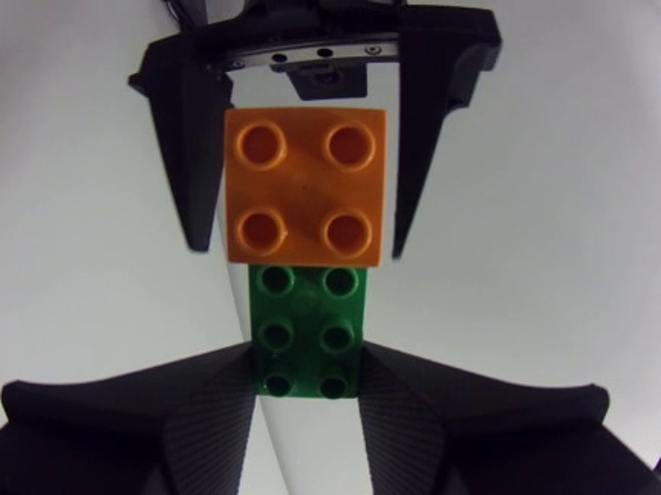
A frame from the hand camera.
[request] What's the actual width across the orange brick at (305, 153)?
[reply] 34 mm
